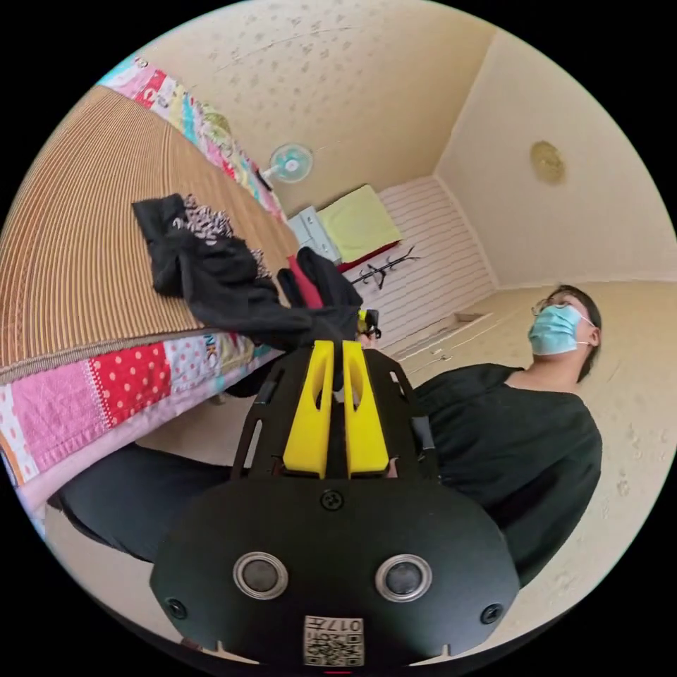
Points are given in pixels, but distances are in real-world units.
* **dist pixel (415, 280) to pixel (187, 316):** 363 centimetres
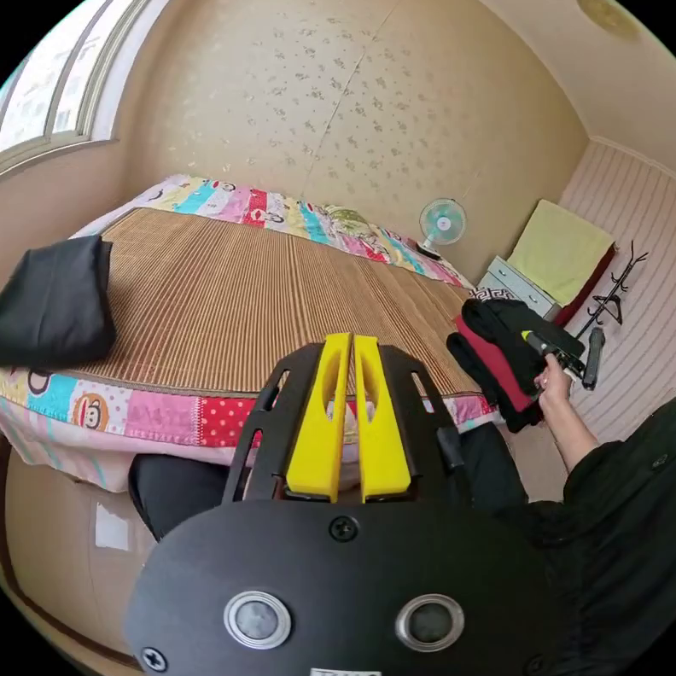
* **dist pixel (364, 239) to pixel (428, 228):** 83 centimetres
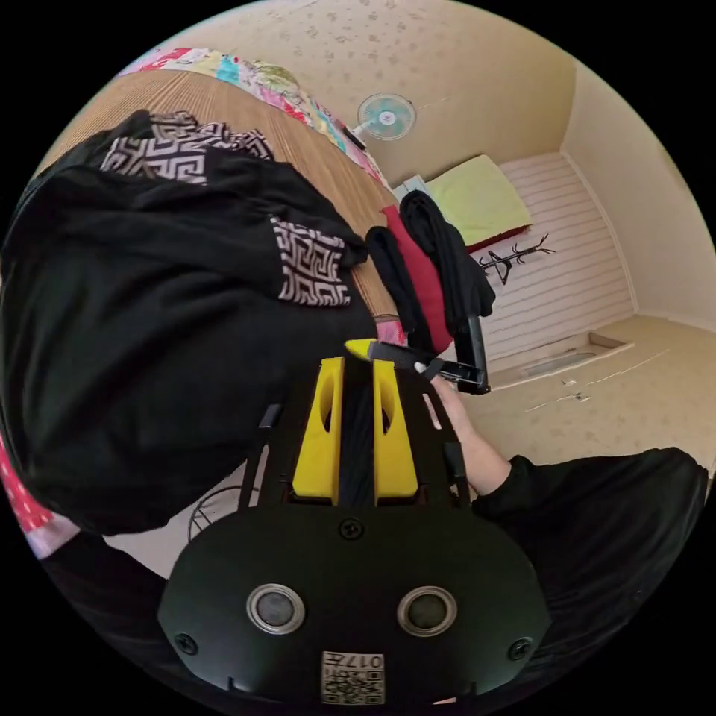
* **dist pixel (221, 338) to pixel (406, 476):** 23 centimetres
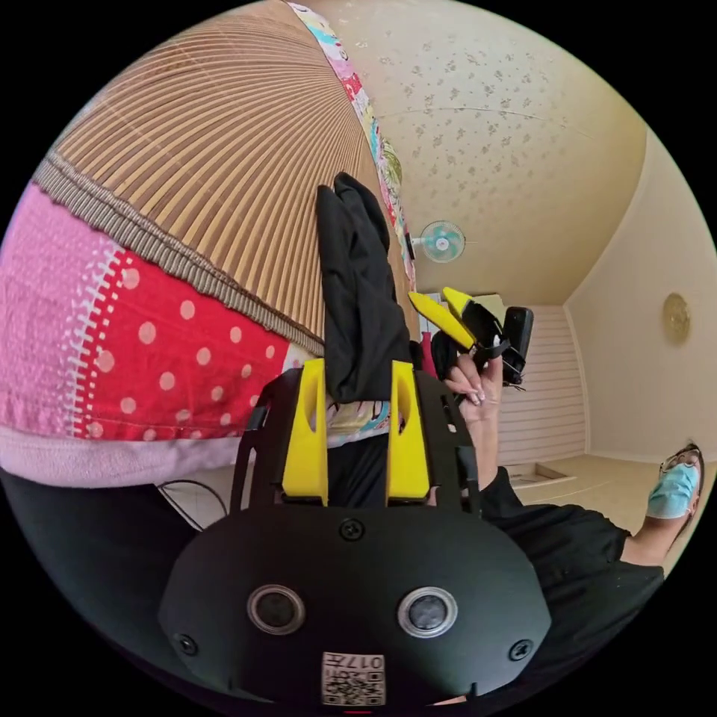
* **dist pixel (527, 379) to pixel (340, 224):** 384 centimetres
